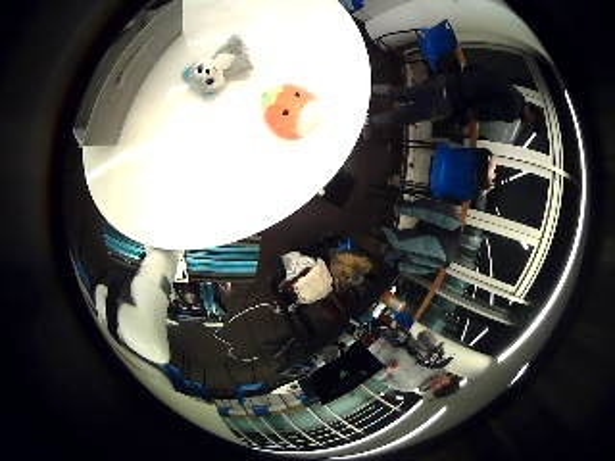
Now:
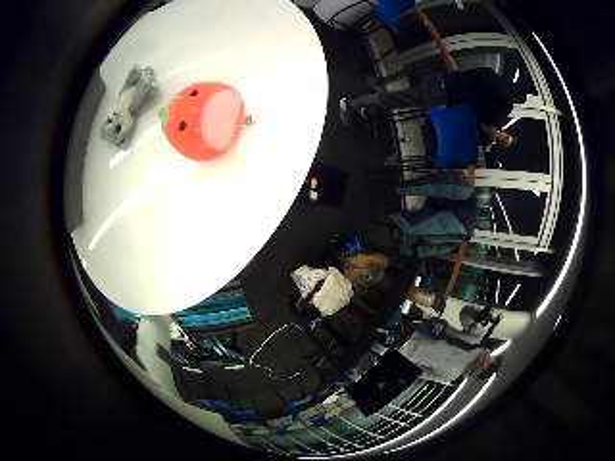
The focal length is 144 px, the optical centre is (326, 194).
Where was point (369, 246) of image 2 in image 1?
[358, 249]
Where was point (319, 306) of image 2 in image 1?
[299, 292]
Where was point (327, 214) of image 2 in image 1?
[329, 211]
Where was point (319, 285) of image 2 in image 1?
[305, 272]
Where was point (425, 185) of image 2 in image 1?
[420, 209]
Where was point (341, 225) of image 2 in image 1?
[337, 225]
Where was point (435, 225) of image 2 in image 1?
[419, 245]
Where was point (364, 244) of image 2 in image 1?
[353, 245]
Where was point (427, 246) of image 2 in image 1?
[408, 263]
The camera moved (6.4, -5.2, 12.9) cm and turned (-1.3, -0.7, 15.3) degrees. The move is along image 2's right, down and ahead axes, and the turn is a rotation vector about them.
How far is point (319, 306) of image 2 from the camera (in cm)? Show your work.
Same point in image 1: (299, 292)
Lens distortion: too large to triangulate
Estimated depth ≈ 91.7 cm
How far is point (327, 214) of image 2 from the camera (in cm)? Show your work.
Same point in image 1: (329, 211)
Lens distortion: small
Without the rotation = (329, 211) rotated by (1.3, 0.7, -15.3) degrees = (335, 206)
Disparity in x = 335 - 327 = 8 px, too small to triangulate
Estimated depth ≈ 124.0 cm
